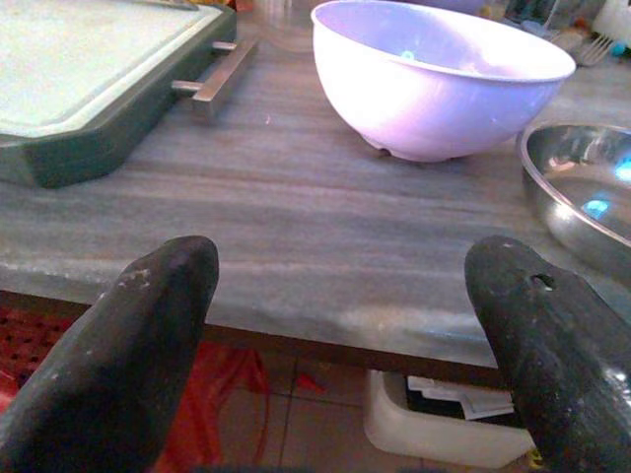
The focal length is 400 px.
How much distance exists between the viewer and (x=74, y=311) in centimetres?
15.2

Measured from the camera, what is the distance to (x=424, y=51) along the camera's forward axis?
0.275 m

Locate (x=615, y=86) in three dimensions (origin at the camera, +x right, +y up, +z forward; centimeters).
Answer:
(30.5, 15.4, 40.7)

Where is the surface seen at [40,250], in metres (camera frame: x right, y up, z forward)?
(-0.104, -0.005, 0.149)

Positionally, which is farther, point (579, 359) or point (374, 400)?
point (374, 400)

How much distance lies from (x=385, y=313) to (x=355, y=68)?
11.2 centimetres

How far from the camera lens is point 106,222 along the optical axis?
16.4 centimetres

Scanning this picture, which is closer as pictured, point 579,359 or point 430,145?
point 579,359

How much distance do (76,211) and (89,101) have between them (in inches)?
2.71

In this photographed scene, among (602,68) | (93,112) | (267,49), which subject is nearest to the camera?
(93,112)

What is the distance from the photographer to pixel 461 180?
0.223m

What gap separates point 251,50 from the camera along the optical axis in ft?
1.029

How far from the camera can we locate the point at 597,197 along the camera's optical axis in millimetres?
217

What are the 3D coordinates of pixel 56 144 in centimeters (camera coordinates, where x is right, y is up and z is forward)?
(-11.0, 3.8, 16.5)

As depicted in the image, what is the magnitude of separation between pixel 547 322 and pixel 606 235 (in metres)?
0.122

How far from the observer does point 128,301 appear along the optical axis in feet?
0.219

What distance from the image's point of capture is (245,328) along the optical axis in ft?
0.480

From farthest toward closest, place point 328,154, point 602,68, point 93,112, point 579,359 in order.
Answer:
point 602,68
point 328,154
point 93,112
point 579,359

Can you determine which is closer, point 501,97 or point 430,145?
point 501,97

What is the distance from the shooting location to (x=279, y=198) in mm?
191

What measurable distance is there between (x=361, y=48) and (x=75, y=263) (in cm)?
14.4

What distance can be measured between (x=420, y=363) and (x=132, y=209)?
0.439ft

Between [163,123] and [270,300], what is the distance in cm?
14.2
